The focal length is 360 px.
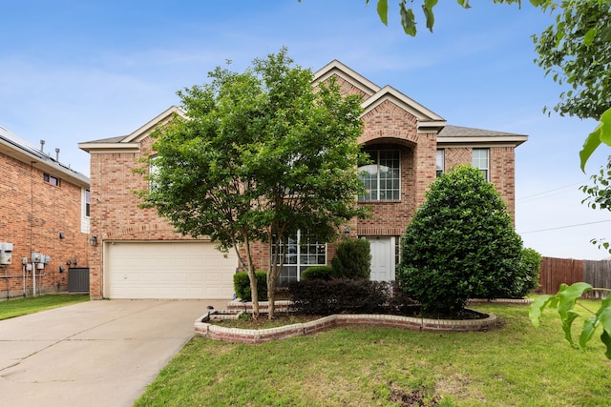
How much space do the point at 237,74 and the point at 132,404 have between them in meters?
6.83

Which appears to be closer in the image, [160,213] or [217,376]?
[217,376]

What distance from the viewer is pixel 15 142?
1484 centimetres

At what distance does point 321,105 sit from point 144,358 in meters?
6.29

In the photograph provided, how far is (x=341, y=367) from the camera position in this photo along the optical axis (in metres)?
5.37

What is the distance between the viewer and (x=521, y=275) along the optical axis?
986cm

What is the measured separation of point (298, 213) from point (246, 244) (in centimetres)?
148

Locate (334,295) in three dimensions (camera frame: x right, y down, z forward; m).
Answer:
(0.69, 2.19, 8.43)

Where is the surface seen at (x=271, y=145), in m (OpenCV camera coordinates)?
(-0.65, -1.12, 6.87)

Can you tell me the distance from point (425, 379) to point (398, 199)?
28.8ft

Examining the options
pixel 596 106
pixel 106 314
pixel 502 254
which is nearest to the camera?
pixel 596 106

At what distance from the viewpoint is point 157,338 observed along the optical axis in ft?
24.7

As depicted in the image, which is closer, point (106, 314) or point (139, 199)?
point (106, 314)

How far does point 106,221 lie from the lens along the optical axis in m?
13.4

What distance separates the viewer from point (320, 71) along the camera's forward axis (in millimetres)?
13703

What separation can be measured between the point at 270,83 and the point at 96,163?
913 centimetres

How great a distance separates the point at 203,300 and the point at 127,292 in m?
3.05

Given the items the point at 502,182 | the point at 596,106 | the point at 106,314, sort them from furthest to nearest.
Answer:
the point at 502,182
the point at 106,314
the point at 596,106

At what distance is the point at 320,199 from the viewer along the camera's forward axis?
25.7 ft

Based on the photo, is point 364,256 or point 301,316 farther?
point 364,256

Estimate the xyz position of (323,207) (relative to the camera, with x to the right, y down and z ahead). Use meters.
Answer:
(0.39, 0.08, 7.89)

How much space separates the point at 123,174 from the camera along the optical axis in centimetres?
1352

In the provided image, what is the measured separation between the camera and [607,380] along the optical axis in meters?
4.88
